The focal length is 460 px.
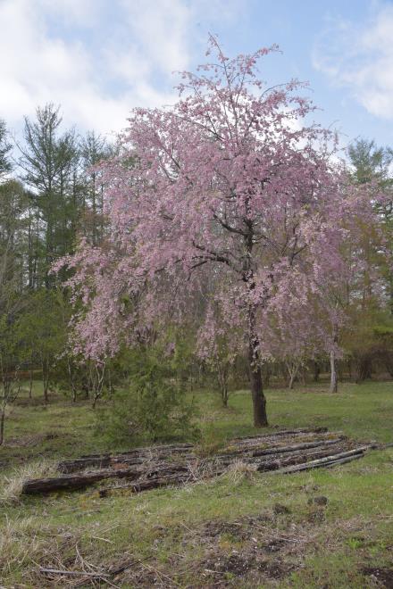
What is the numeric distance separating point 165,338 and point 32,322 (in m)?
9.68

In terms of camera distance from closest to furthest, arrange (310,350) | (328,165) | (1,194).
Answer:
(328,165) < (310,350) < (1,194)

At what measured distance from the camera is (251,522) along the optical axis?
14.6ft

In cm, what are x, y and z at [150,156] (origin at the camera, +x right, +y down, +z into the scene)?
(-119, -358, 1203)

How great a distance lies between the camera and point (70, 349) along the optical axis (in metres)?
20.4

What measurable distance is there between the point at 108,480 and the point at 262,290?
4.92 metres

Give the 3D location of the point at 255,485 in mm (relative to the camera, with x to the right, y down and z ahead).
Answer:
(790, 2548, 6164)

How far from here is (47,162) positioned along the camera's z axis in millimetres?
34594

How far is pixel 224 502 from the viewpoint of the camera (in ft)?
17.3

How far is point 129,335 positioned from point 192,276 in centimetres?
233

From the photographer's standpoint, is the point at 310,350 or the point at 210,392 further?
the point at 210,392

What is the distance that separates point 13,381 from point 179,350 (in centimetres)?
413

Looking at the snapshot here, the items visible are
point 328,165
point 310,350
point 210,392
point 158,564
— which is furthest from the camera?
point 210,392

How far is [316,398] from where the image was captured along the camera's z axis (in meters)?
19.9

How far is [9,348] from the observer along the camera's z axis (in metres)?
11.0

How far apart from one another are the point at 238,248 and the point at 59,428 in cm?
724

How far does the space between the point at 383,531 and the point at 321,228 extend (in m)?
6.28

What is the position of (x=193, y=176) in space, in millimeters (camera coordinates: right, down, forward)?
(-75, -2825, 11062)

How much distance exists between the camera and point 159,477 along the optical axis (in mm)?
6656

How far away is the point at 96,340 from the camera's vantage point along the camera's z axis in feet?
38.3

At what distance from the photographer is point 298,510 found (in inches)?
187

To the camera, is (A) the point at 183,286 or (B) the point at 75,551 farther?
(A) the point at 183,286

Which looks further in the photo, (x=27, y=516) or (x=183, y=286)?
(x=183, y=286)
